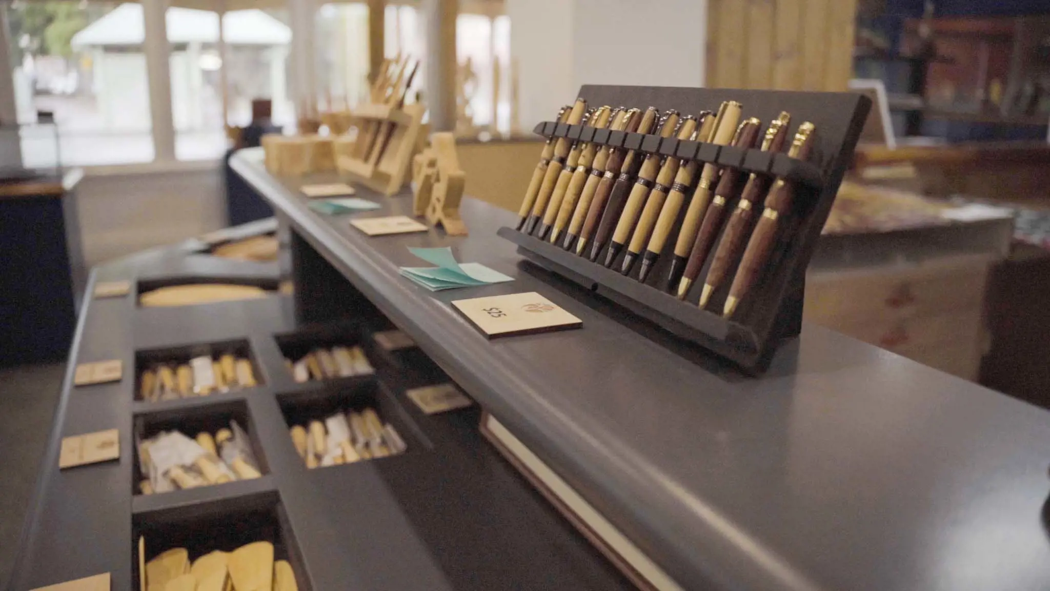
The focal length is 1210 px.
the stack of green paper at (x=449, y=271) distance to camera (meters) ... 0.942
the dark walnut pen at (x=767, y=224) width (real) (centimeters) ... 1.2
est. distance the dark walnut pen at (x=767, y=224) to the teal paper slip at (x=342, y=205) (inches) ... 23.9
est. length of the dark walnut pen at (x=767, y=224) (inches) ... 5.2
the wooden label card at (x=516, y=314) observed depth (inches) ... 33.0
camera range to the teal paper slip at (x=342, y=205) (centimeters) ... 125.2
